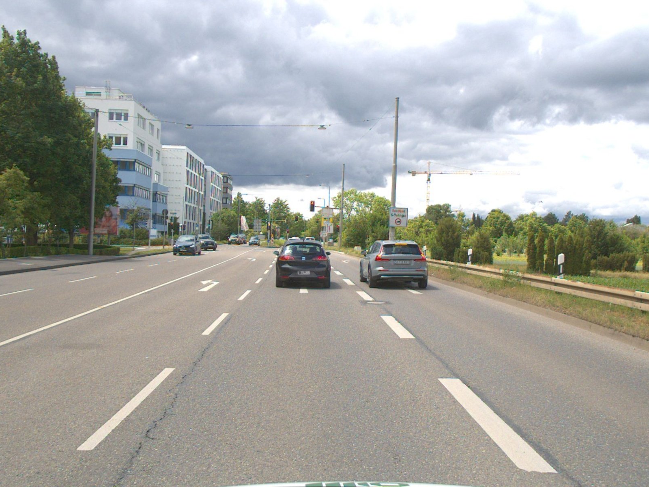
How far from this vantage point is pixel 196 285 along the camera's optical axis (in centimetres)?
2036

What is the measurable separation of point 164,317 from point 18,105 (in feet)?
94.0

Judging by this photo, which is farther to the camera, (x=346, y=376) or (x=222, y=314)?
(x=222, y=314)

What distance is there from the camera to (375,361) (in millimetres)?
8263

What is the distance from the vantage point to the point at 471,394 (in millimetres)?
6543

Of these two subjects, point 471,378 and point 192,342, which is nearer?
point 471,378

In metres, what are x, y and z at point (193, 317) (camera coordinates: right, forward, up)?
(-2.52, 12.55, -1.35)

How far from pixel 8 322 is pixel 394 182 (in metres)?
35.1

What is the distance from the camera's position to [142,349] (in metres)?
8.98

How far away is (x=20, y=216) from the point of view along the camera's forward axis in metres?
35.4

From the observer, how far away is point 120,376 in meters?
7.20

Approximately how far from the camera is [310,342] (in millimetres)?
9715

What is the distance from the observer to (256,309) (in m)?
14.2

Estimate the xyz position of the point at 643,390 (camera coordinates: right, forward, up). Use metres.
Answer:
(3.31, 6.82, -1.46)

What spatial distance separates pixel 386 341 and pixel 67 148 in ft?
118

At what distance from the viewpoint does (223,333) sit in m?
10.7

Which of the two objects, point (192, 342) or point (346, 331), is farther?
point (346, 331)

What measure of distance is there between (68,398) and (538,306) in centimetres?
1050

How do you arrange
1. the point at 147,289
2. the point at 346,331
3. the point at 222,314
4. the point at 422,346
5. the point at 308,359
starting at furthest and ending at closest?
the point at 147,289 → the point at 222,314 → the point at 346,331 → the point at 422,346 → the point at 308,359

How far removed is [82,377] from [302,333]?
4173mm

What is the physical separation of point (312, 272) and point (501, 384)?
504 inches

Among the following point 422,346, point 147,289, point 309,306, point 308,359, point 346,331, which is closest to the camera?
point 308,359

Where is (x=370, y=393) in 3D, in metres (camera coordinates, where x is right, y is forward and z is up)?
(0.45, 6.50, -1.42)
